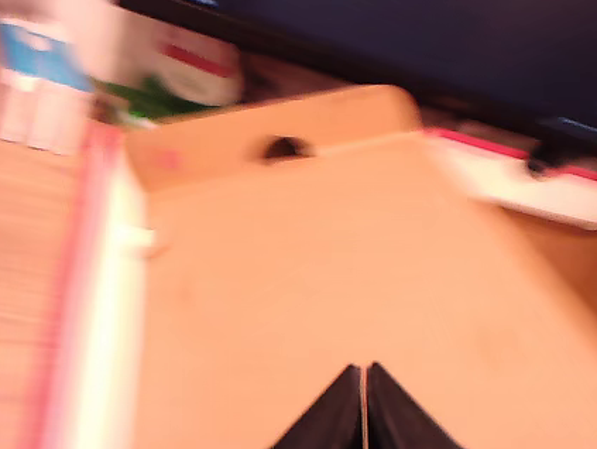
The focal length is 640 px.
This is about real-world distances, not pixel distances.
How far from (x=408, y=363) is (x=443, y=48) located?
317 mm

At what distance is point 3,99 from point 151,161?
0.11 metres

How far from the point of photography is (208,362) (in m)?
0.29

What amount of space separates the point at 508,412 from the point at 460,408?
1.8 cm

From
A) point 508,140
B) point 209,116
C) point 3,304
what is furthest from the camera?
point 508,140

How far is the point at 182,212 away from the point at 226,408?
17.6cm

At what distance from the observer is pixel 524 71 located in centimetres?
51.9

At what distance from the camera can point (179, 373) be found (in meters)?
0.29

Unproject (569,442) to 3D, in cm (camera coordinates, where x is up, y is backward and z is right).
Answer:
(-7.9, -22.2, 9.8)

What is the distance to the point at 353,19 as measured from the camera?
1.596ft

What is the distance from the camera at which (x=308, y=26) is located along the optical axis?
1.592 ft

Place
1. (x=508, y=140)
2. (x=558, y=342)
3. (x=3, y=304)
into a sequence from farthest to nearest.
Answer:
(x=508, y=140) > (x=3, y=304) > (x=558, y=342)

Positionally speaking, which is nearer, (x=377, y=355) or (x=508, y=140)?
(x=377, y=355)

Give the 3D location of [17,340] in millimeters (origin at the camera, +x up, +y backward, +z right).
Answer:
(-55, -312, -132)

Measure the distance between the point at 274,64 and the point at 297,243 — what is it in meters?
0.24

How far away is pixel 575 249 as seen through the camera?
0.55 m

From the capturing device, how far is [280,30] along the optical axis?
48.4 cm

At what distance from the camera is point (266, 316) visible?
311 millimetres

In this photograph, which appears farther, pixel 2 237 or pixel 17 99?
pixel 17 99

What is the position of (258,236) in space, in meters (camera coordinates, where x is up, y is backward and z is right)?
(-0.007, -0.374, -0.023)

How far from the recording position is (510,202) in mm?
510

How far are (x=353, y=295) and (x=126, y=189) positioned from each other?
0.17m

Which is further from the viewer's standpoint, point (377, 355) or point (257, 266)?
point (257, 266)
